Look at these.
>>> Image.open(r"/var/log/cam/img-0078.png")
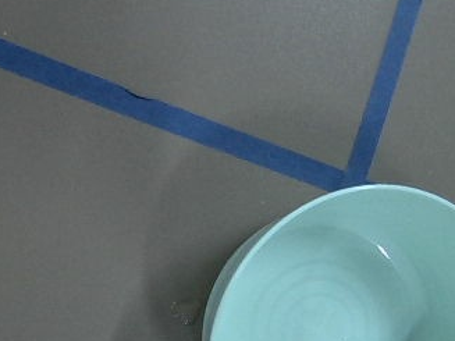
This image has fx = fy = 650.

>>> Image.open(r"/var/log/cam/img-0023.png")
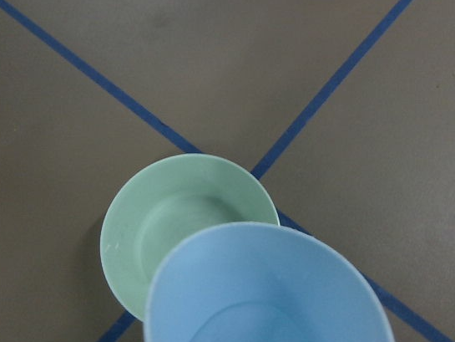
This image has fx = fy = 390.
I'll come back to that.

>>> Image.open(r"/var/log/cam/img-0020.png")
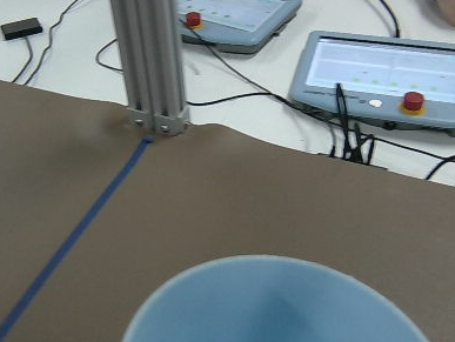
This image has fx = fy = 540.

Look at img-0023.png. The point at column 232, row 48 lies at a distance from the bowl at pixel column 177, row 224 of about 181 mm.
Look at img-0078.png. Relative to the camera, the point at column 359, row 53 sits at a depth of 272 mm.
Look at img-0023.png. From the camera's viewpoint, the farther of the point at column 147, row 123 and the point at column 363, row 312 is the point at column 147, row 123.
